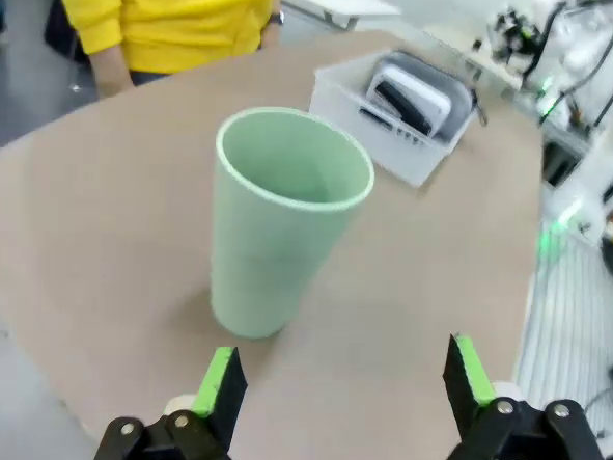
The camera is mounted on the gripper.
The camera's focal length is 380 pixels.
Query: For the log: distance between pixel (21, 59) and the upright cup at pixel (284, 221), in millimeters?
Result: 2888
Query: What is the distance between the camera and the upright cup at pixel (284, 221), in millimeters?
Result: 174
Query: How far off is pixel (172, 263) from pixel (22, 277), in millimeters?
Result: 142
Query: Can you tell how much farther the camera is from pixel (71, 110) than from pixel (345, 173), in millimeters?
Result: 1425
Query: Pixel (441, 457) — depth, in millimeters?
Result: 255
